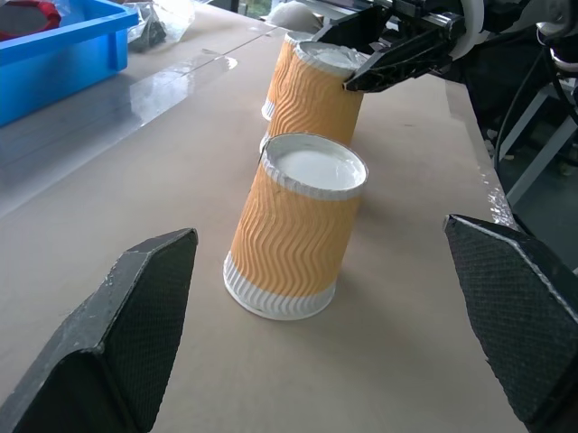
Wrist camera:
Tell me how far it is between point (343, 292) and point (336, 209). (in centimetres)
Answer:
Approx. 7.9 cm
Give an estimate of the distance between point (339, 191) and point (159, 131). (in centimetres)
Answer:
Approx. 22.7 cm
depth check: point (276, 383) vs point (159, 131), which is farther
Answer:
Point (159, 131)
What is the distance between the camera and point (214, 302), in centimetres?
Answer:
Approx. 19.8 cm
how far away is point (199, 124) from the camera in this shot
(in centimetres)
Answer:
Approx. 35.1 cm
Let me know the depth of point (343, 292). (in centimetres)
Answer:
Approx. 22.6 cm
